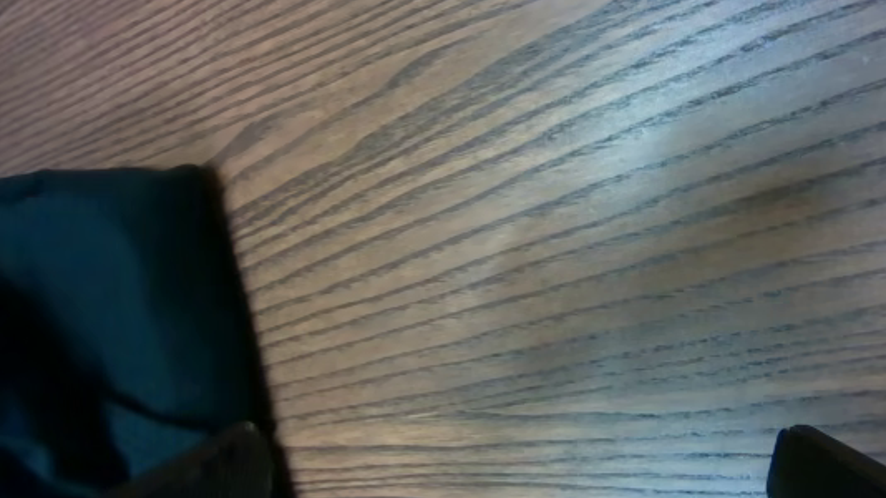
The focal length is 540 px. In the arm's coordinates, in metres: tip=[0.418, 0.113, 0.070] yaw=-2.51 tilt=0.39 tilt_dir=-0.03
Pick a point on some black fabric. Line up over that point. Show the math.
Black fabric: at (128, 379)
Where the gripper would land: (597, 323)
Offset right in the image ≈ -0.170 m
Offset up in the image ≈ -0.031 m
Image right, in the arm's axes = (cos(yaw), sin(yaw)) = (cos(-2.51), sin(-2.51)) = (-0.807, -0.590)
Image up, in the arm's axes = (-sin(yaw), cos(yaw)) = (0.590, -0.807)
Move = offset right * image right + offset up * image up = -0.170 * (-0.807, -0.590) + (-0.031) * (0.590, -0.807) = (0.119, 0.125) m
New position = tip + move = (0.418, 0.113) + (0.119, 0.125) = (0.537, 0.238) m
Distance to move = sqrt(0.119^2 + 0.125^2) = 0.173 m
Lined up before the move (within 0.02 m)? 0.173 >= 0.02, so no
